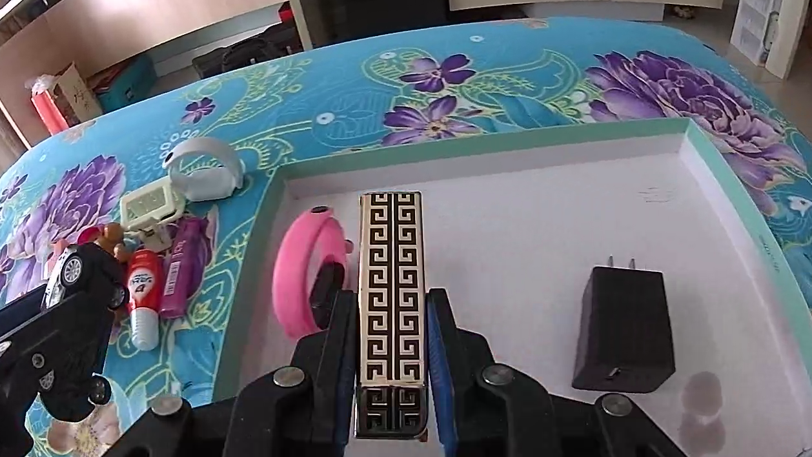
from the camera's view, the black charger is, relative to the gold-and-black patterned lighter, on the right.
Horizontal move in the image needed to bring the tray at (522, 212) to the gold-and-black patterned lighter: left.
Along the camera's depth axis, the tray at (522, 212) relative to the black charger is farther.
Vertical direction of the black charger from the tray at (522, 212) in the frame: down
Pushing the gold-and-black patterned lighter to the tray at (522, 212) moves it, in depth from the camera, farther
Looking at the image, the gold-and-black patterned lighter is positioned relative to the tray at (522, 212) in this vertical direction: down.
